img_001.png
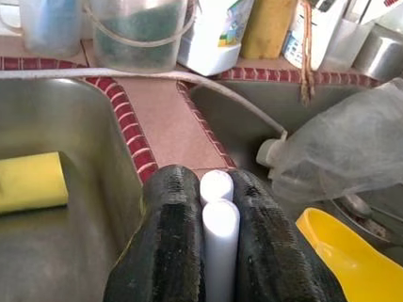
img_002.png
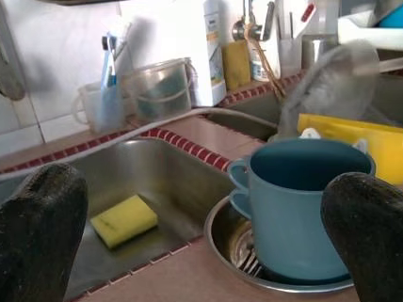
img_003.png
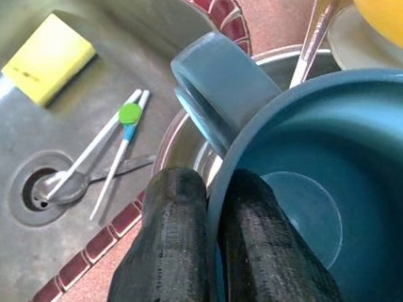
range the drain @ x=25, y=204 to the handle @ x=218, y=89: 14.4 inches
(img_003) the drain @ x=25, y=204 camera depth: 15.4 inches
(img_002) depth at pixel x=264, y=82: 31.6 inches
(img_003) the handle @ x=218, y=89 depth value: 3.4 inches
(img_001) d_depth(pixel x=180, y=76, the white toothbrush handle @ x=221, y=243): 14.7 inches
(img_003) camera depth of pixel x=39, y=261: 14.3 inches
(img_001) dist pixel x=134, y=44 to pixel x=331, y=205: 14.1 inches
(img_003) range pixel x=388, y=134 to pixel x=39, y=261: 14.2 inches
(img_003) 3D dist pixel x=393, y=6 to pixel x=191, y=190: 4.3 inches
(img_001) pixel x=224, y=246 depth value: 2.8 inches
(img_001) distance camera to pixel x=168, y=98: 16.2 inches
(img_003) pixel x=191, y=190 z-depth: 2.8 inches
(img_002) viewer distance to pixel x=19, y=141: 24.0 inches
